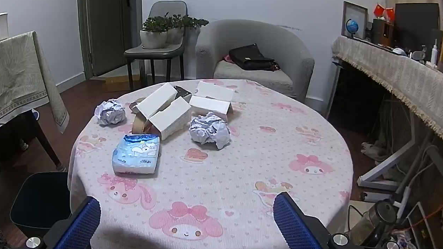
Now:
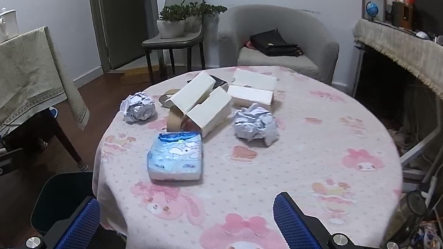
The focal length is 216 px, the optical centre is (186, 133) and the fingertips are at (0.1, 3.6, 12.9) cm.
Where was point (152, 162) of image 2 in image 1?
[116, 157]
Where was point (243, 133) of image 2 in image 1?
[197, 137]
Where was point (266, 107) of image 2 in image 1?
[221, 115]
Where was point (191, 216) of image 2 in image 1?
[144, 202]
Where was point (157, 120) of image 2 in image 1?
[126, 124]
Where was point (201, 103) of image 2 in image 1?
[162, 110]
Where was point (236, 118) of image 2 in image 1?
[192, 124]
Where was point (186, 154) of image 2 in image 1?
[145, 152]
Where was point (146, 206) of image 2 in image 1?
[108, 193]
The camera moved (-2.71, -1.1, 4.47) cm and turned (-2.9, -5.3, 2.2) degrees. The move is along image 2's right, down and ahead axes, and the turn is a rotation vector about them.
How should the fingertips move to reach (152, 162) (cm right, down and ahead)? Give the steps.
Match in image 1: (116, 157)
Lens distortion: too large to triangulate
Estimated depth ≈ 23.5 cm
Right of the camera = (x - centre x) · depth / focal length = (152 - 186) · 23.5 / 216 = -3.7 cm
Down from the camera = (y - centre y) · depth / focal length = (162 - 133) · 23.5 / 216 = 3.2 cm
From the fingertips = (right, down, depth) - fingertips = (-3.7, 3.2, 23.5) - (0.1, 3.6, 12.9) = (-3.8, -0.4, 10.6) cm
Would the fingertips close on that exact spot? no
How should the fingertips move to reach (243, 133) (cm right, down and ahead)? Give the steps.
Match in image 1: (197, 137)
Lens distortion: small
With the camera's turn undone = (197, 137) rotated by (2.9, 5.3, -2.2) degrees = (217, 125)
Parallax in x = 217 - 243 = -26 px
Pixels from centre = 217 - 186 = 31 px
Depth = (focal length · move right - pixels from centre · move ahead) / parallax = (216 · (-2.71) - 31 · 4.47) / (-26) = (-585.36 - 138.57) / (-26) = -723.93 / (-26) = 27.8 cm
Right of the camera ≈ 7.6 cm
Down from the camera ≈ 0.0 cm
From the fingertips = (right, down, depth) - fingertips = (7.6, 0.0, 27.8) - (0.1, 3.6, 12.9) = (7.5, -3.6, 14.9) cm
Would the fingertips close on that exact spot? no
